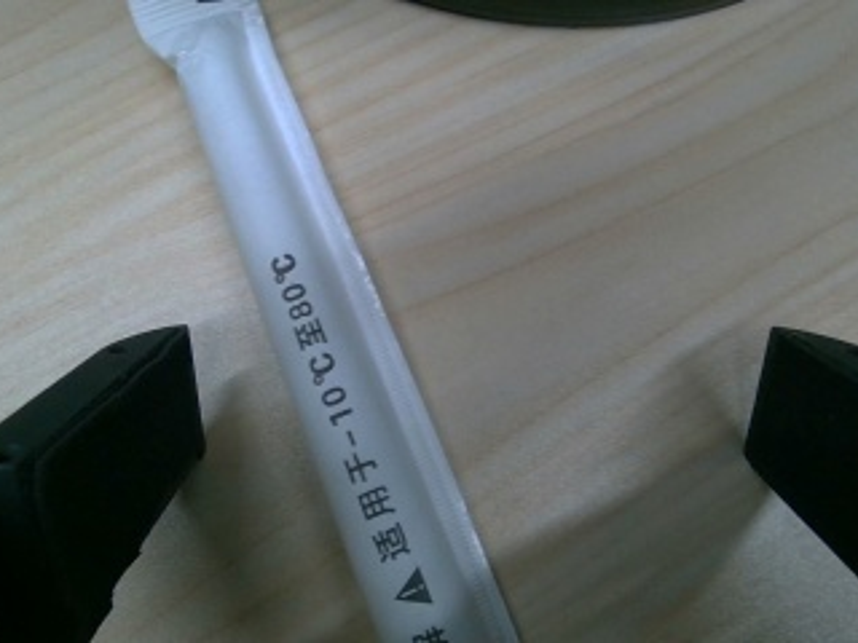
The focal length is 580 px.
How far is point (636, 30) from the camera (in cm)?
12.4
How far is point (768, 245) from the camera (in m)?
0.109
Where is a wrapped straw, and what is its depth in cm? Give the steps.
Position in the image: (355, 403)
Opposite edges: (275, 341), (379, 299)
Apparent size = sqrt((379 - 275)**2 + (341 - 299)**2) = 112 px
Actual size ~ 1.9 cm
Distance = focal length * actual size / apparent size = 580 * 1.9 / 112 = 9.8 cm
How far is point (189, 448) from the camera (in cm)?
8.3
